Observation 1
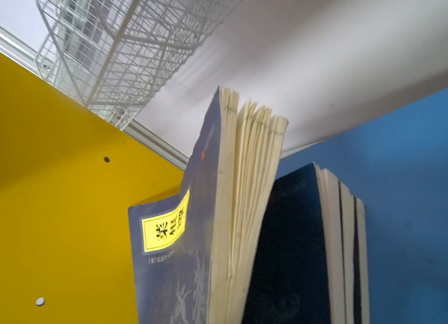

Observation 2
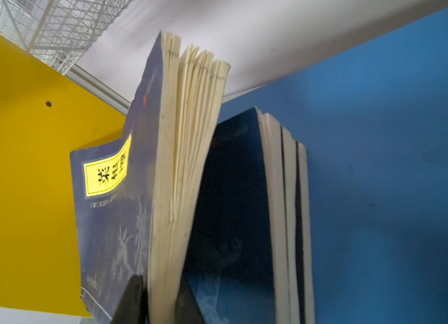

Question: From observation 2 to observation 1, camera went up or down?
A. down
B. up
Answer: B

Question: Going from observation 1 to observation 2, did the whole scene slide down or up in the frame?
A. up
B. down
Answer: A

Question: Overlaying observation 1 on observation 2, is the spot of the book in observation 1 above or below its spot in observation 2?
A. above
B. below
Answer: B

